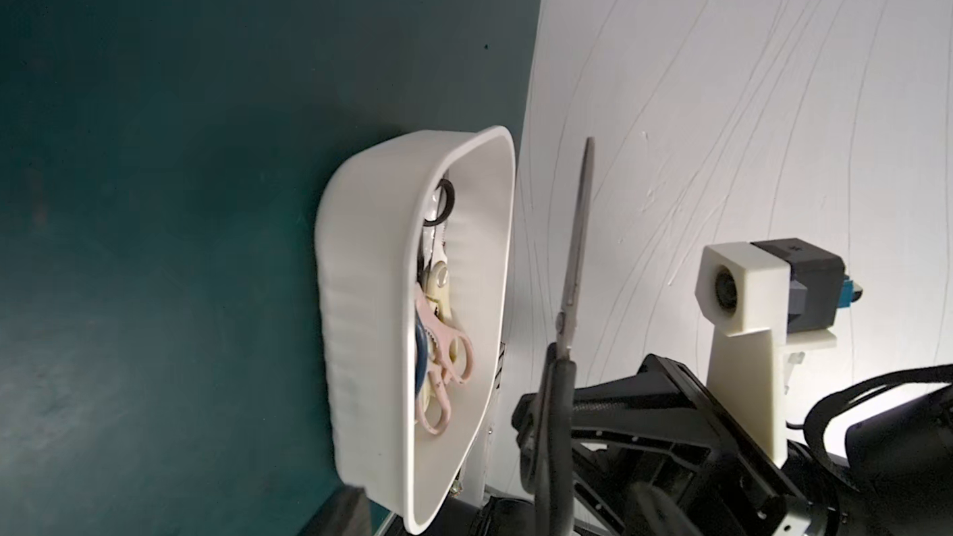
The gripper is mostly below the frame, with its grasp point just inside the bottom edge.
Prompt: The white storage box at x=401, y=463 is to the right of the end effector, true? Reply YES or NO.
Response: NO.

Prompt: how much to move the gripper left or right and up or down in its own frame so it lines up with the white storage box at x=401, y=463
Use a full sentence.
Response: Move the gripper 56 millimetres to the left and 125 millimetres down.

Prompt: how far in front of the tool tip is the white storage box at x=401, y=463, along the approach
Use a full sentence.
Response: To be level with the white storage box at x=401, y=463, the gripper must still advance 117 millimetres.

